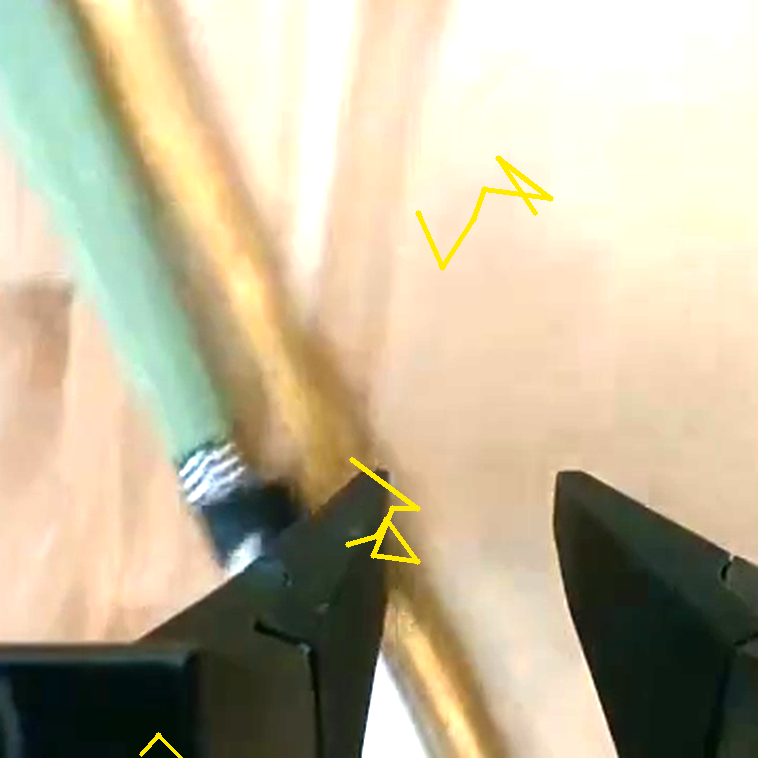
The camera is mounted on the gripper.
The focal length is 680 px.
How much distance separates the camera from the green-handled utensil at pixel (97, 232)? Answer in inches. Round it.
5 inches
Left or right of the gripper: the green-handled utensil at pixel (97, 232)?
Left
